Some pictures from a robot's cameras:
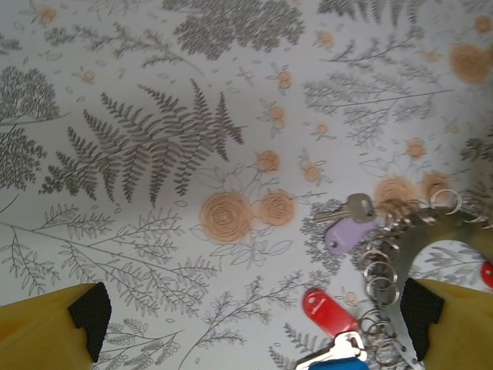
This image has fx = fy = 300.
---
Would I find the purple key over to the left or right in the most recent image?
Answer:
right
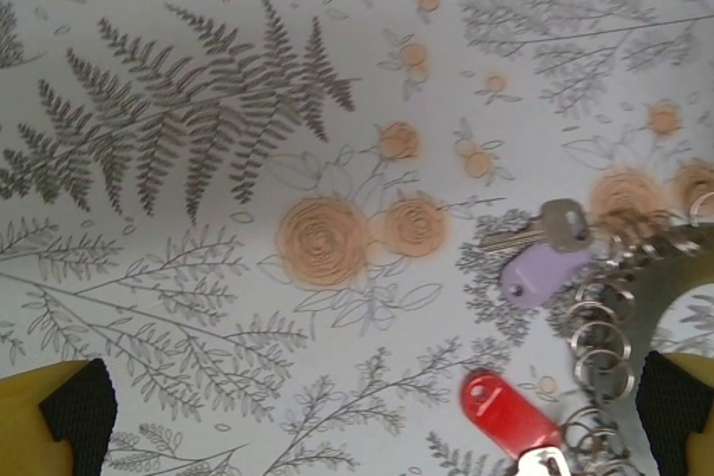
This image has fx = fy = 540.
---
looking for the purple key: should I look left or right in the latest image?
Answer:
right
